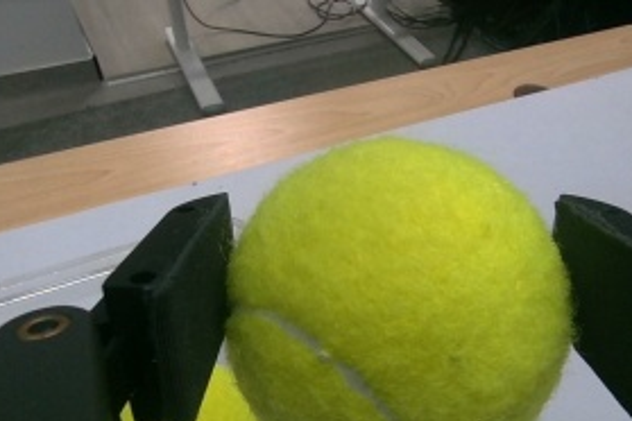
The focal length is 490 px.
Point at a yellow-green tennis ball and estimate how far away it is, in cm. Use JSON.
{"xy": [397, 324], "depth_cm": 8.1}
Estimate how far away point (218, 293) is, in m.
0.099
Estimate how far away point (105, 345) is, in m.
0.078
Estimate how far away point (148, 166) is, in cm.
39.2
